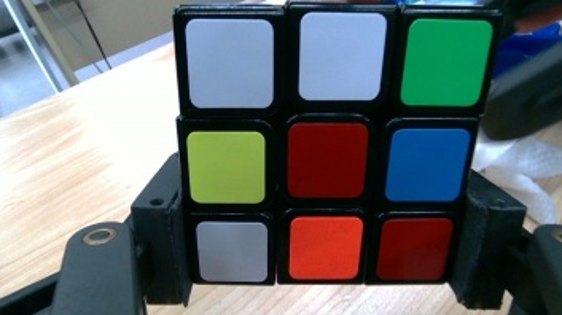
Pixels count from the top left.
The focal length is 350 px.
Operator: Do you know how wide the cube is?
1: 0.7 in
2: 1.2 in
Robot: 1
